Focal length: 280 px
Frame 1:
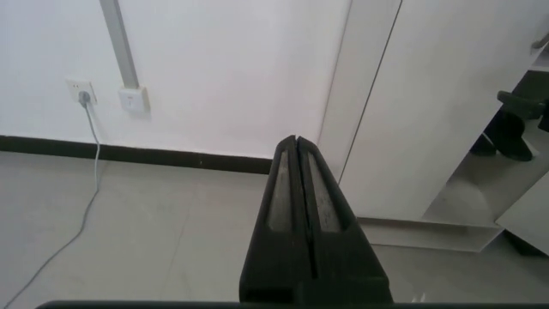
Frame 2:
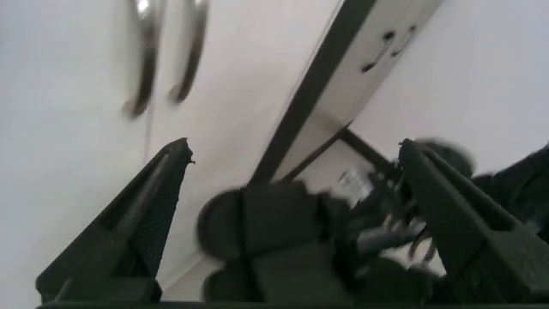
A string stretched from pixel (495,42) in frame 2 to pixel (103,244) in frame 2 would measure 47.2 in.
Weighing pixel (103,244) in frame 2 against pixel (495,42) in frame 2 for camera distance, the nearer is pixel (103,244) in frame 2.
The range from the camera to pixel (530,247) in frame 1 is 32.7 in.
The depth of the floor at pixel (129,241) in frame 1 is 29.0 in.
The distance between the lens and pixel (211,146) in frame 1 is 34.7 in.
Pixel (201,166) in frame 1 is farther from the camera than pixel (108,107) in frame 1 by 4.9 in.
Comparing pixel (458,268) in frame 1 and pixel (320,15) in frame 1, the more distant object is pixel (458,268) in frame 1.
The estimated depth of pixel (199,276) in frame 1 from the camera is 27.3 in.
